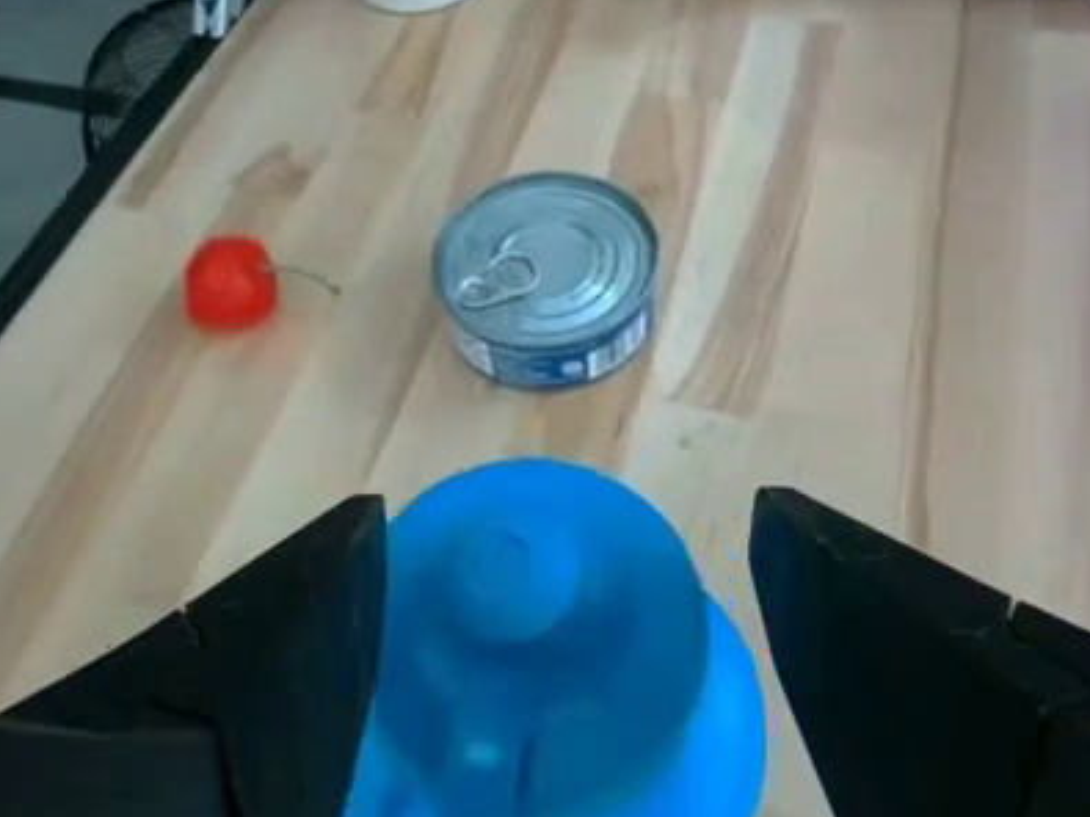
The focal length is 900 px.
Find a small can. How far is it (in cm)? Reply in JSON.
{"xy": [547, 252], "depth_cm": 34.1}
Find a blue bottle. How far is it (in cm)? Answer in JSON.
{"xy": [558, 771], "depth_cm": 10.6}
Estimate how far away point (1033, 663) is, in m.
0.066
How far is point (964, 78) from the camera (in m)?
0.412
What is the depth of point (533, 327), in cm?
32.4
